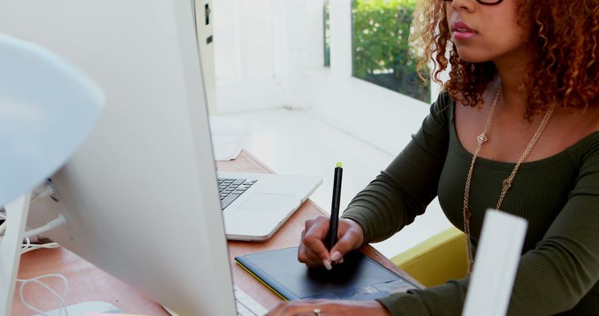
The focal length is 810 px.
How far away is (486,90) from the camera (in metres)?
1.47

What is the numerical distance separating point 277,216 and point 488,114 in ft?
1.34

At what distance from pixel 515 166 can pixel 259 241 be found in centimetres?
43

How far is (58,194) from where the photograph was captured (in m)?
0.88

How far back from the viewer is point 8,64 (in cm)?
53

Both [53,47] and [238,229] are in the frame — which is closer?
[53,47]

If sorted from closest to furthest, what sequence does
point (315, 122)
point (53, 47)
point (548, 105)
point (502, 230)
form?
point (502, 230) < point (53, 47) < point (548, 105) < point (315, 122)

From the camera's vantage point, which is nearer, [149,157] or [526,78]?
[149,157]

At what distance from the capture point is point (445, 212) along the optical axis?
1.45 m

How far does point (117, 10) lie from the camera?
642 millimetres

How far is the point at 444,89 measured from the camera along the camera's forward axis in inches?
59.7

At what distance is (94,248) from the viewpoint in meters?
0.91

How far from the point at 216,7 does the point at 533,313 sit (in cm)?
405

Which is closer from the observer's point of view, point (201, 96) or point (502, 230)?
point (502, 230)

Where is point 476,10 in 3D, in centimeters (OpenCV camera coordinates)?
(28, -23, 127)

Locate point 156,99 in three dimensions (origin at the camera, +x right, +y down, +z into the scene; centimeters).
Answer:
(-11, -5, 64)

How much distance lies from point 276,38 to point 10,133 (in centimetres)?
462

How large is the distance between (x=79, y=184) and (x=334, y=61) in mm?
4063

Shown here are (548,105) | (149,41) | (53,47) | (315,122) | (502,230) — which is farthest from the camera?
(315,122)

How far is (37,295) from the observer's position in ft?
3.65

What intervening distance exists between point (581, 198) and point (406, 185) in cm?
41

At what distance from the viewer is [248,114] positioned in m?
5.05

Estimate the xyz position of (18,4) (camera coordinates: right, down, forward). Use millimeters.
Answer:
(-267, -147, 777)
